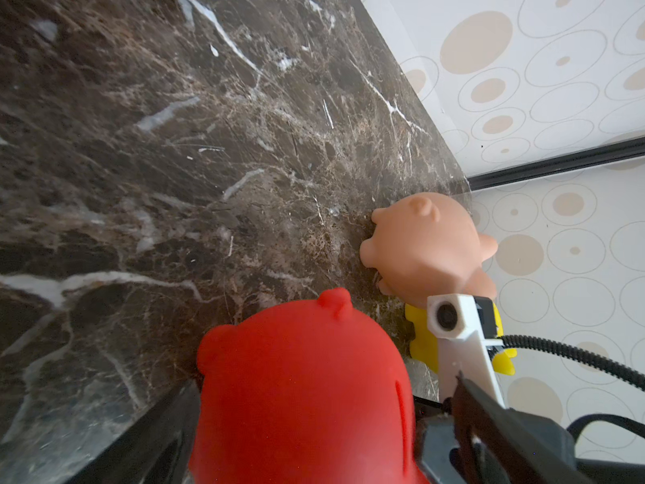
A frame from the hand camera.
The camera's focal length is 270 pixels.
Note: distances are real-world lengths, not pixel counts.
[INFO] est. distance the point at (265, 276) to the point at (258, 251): 1.8 centimetres
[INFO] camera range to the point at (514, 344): 21.3 centimetres
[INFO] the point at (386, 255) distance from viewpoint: 26.6 centimetres
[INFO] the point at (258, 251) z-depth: 18.7 centimetres
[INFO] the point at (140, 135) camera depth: 13.9 centimetres
